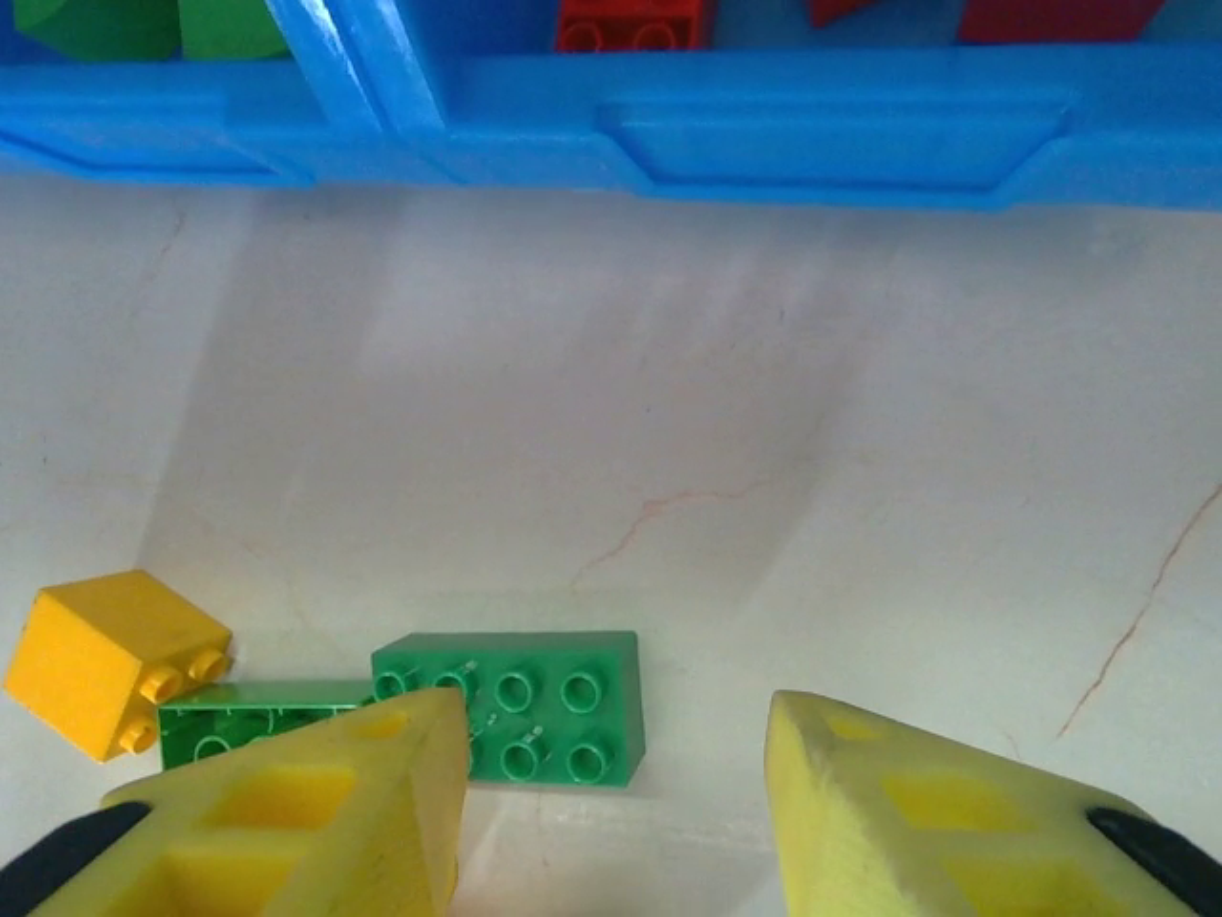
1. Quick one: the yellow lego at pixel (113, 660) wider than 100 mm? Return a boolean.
false
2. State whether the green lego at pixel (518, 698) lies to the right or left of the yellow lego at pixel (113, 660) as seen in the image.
right
